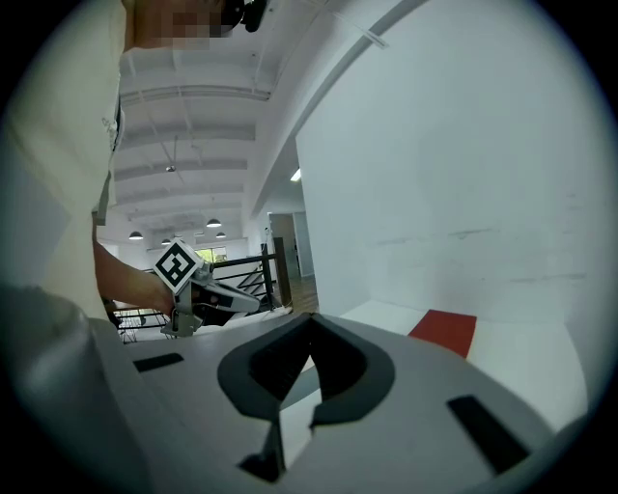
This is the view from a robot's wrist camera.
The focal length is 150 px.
distance from camera to the spot at (300, 222), in centimetres? Tell me briefly. Answer: Approximately 480 cm.
Which of the spot at (432, 236) and the spot at (298, 253) is the camera farther from? Tell me briefly. Answer: It would be the spot at (298, 253).
What's the depth of the spot at (184, 173) in this frame, in centimetres? Tell me briefly. Answer: Estimated at 302 cm.
